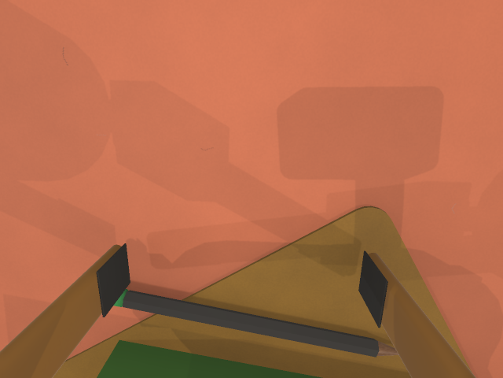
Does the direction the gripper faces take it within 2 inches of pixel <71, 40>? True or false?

False.

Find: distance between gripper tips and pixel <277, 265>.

Approximately 16 millimetres.

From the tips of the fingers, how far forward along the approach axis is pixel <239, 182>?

Still 6 millimetres.

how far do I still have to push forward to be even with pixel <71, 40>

5 millimetres ahead.

